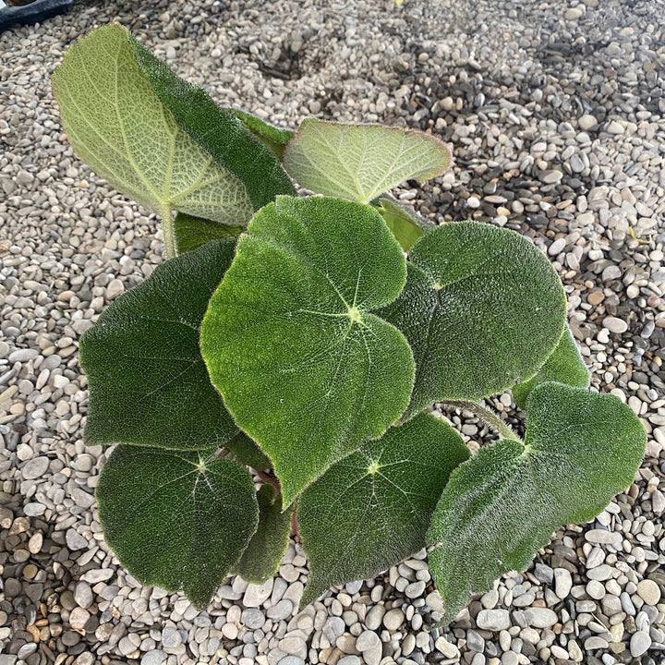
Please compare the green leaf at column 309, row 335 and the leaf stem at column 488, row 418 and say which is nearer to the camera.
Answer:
Closer: the green leaf
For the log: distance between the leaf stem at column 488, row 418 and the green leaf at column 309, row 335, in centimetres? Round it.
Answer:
The distance is about 16 centimetres.
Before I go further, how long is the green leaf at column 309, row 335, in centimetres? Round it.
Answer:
I'd put the green leaf at column 309, row 335 at 16 centimetres.
